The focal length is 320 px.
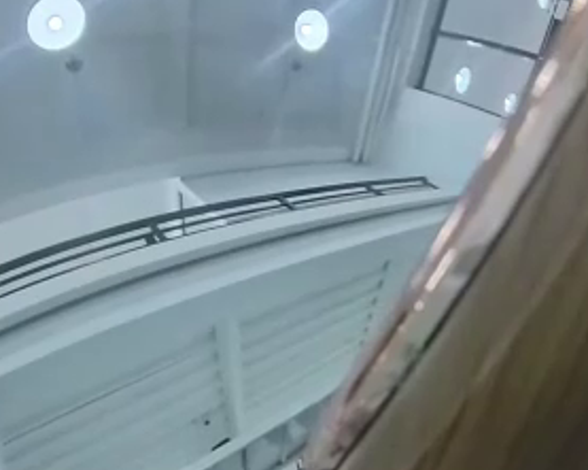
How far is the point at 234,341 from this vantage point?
2108 mm

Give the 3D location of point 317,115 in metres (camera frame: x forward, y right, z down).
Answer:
(4.516, 0.289, -1.643)

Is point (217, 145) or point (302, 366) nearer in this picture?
point (302, 366)

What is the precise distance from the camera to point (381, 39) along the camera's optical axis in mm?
4108

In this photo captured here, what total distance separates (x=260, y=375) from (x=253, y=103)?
3077 millimetres

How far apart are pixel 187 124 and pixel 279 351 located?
102.87 inches

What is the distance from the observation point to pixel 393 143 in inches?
183.07

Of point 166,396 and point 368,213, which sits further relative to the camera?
point 368,213

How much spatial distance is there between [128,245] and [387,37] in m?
3.96

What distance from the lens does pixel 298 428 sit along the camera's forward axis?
4.539 feet

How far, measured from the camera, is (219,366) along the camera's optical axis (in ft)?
7.58

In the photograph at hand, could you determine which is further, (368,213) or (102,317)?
(368,213)

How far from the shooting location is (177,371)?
2073 millimetres

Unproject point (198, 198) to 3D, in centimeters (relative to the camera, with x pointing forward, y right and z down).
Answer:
(324.3, -93.2, -37.0)

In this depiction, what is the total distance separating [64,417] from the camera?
5.297 ft

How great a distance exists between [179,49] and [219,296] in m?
2.74

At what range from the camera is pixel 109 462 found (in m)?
1.90
